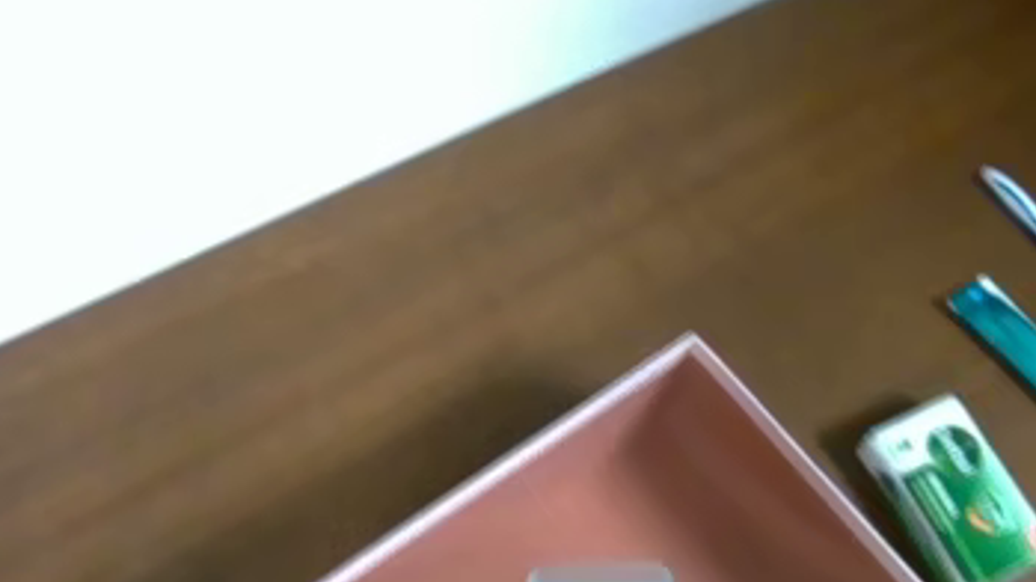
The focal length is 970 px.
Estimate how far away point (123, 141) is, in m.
0.43
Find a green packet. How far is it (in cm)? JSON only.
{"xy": [981, 535], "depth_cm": 45.0}
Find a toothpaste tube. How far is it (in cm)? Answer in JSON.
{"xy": [987, 313], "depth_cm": 53.0}
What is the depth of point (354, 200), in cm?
54.5
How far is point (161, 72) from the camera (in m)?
0.42
